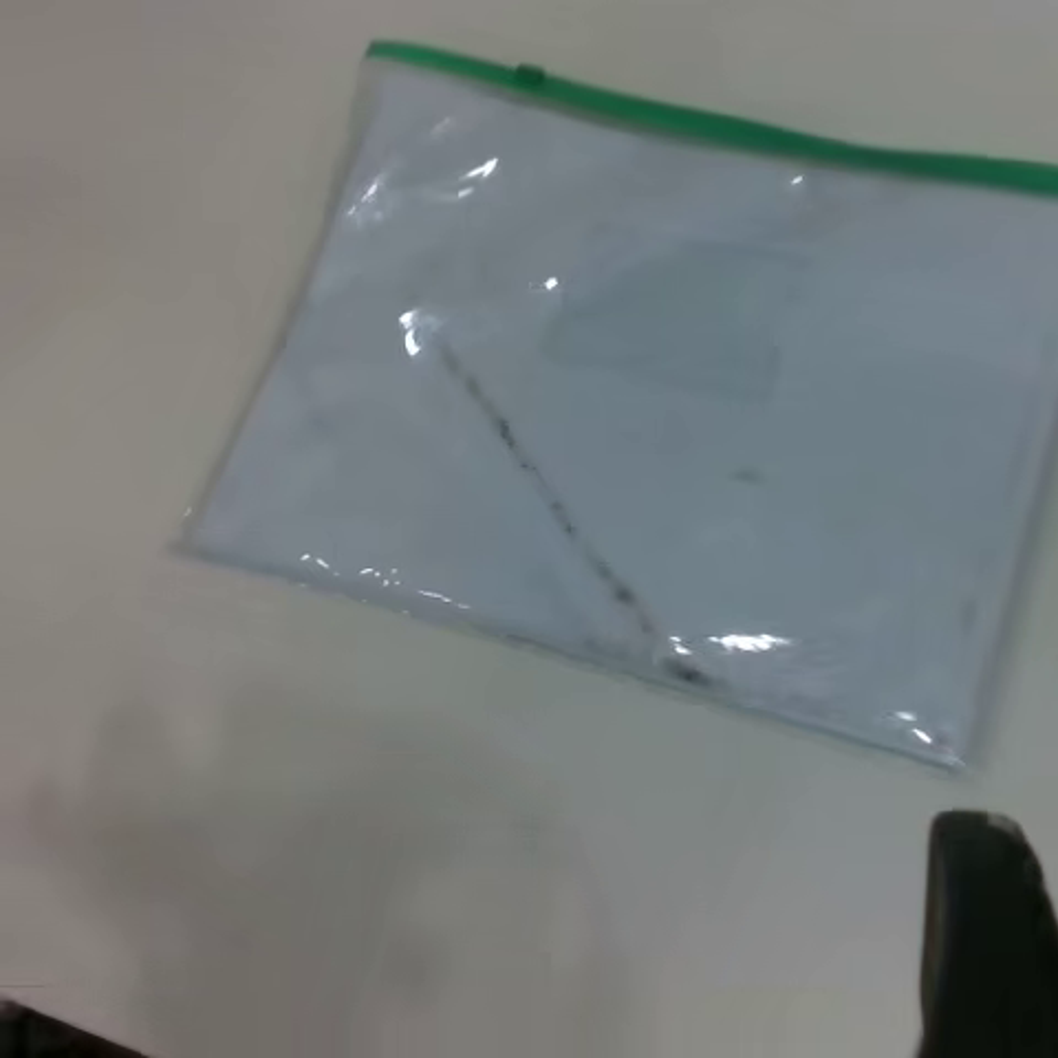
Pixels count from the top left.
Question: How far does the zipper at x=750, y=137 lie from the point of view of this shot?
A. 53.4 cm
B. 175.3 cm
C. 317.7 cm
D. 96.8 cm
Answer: A

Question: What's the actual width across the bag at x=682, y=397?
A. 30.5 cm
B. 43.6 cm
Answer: A

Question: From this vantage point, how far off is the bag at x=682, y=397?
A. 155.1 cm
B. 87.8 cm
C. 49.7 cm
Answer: C

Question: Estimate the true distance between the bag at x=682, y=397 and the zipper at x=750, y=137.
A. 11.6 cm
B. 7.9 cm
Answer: A

